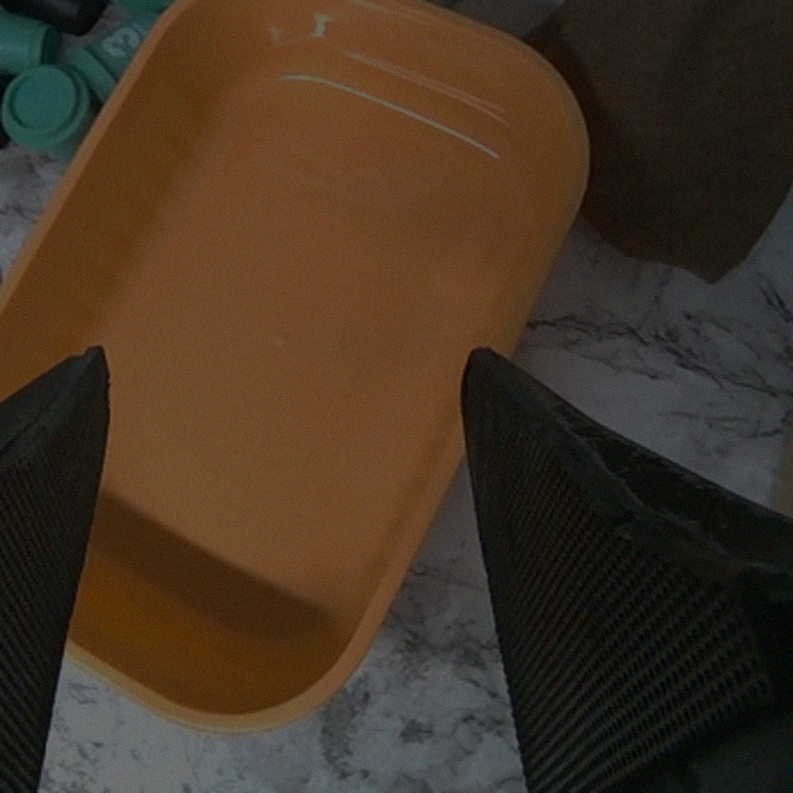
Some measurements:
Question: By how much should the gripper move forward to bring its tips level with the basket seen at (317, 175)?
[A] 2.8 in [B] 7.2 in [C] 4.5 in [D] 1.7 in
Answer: [B] 7.2 in

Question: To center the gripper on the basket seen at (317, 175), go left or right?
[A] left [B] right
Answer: [B] right

